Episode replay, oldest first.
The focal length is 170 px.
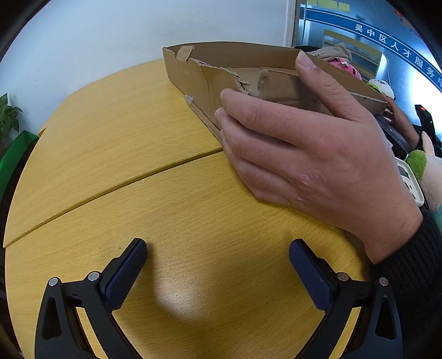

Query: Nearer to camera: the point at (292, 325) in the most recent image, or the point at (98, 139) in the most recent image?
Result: The point at (292, 325) in the most recent image is the nearer one.
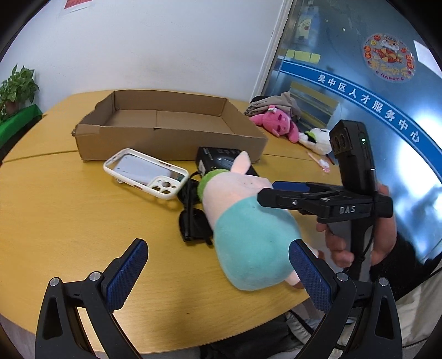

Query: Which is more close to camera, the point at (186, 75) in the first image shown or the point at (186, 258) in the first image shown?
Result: The point at (186, 258) in the first image shown is closest.
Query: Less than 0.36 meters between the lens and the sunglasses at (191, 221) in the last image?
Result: Yes.
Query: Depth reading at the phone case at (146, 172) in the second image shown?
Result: I'd say 0.273 meters.
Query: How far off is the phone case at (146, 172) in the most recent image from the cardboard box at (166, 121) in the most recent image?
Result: About 0.298 meters, straight-line.
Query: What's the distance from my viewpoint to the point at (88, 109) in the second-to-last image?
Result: Around 0.290 meters.
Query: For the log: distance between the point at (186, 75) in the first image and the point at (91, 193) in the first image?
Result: About 0.197 meters.
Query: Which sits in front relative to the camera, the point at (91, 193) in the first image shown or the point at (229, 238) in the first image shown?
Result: The point at (229, 238) in the first image shown is in front.
